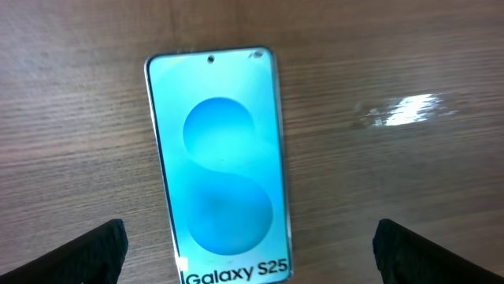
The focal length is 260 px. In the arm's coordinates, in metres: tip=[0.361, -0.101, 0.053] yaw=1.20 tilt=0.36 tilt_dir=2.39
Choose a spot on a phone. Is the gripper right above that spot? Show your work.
Phone: pixel (214, 95)
Spot straight below the gripper: (237, 188)
Error right in the picture ~ -0.013 m
Error up in the picture ~ 0.054 m
Picture right, in the arm's axes = (cos(yaw), sin(yaw)) = (cos(1.20), sin(1.20)) = (0.362, 0.932)
Picture up, in the arm's axes = (-sin(yaw), cos(yaw)) = (-0.932, 0.362)
Move = error right * picture right + error up * picture up = -0.013 * (0.362, 0.932) + 0.054 * (-0.932, 0.362) = (-0.055, 0.007) m
Target = tip + move = (0.361, -0.101) + (-0.055, 0.007) = (0.306, -0.094) m
Distance to move = sqrt((-0.055)**2 + 0.007**2) = 0.055 m
Lined up (within 0.02 m)? 0.055 >= 0.02, so no
